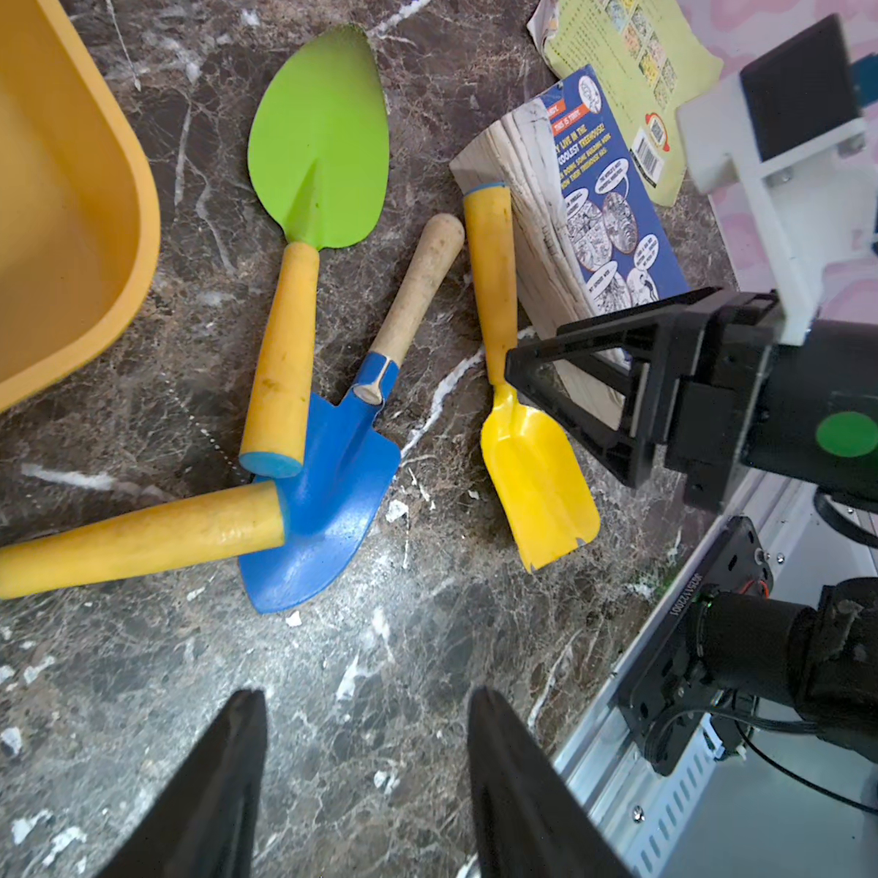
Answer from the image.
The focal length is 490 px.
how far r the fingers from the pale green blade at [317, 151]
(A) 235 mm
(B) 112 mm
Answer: (A) 235 mm
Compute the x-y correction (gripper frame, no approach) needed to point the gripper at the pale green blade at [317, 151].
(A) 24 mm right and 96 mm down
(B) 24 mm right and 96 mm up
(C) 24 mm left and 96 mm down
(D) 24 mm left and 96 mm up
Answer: (D) 24 mm left and 96 mm up
